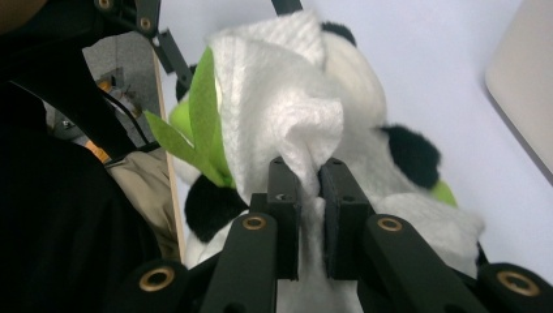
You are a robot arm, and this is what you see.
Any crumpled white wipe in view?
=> Yes.
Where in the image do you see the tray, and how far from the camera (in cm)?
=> Not in this picture.
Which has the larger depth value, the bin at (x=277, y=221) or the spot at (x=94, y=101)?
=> Not in this picture.
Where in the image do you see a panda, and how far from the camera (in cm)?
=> (x=404, y=157), 22.9 cm
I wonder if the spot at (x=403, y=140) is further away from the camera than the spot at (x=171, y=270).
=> Yes.
